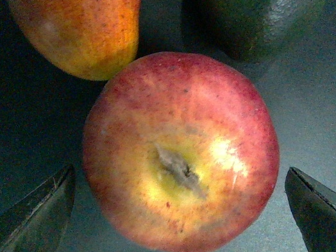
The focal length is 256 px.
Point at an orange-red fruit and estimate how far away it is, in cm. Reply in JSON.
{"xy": [79, 15], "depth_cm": 9.8}
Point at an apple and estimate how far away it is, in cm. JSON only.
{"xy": [182, 153], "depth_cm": 7.4}
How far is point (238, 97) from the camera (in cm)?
7.9
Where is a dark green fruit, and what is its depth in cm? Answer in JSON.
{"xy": [261, 3], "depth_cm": 9.9}
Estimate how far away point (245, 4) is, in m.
0.102
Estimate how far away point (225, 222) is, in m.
0.077
